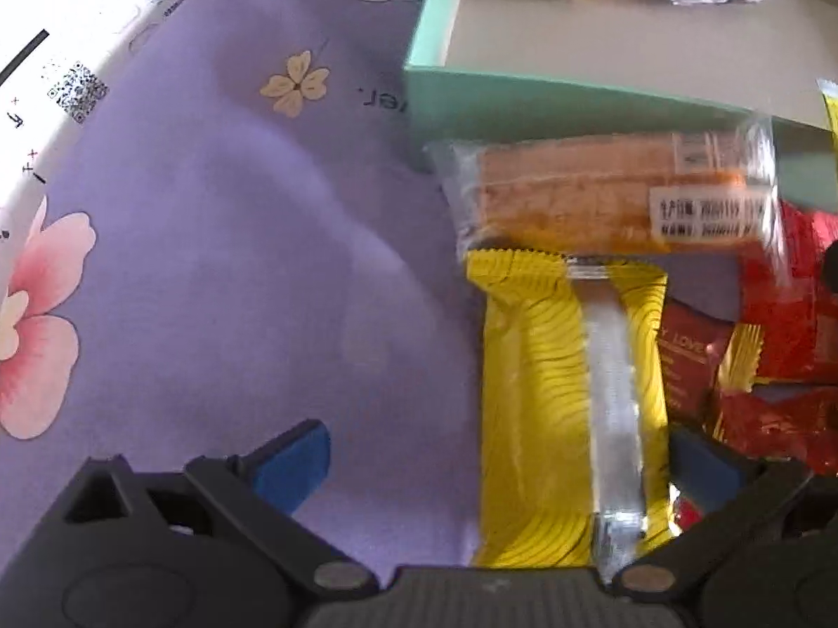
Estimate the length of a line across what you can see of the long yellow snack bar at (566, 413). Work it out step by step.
Real size ≈ 5.0 cm
Opposite edges: (482, 415), (665, 411)
Size in the image = √((665 - 482)² + (415 - 411)²) = 183 px
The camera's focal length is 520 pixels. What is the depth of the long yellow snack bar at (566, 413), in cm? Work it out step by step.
Distance from the camera = focal length × real size / size in the image = 520 × 5.0 / 183 = 14.2 cm
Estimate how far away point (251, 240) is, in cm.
19.7
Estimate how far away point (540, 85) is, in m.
0.168
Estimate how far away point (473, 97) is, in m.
0.175
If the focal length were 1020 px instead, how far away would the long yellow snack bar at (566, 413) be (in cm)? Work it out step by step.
Distance from the camera = focal length × real size / size in the image = 1020 × 5.0 / 183 = 27.9 cm
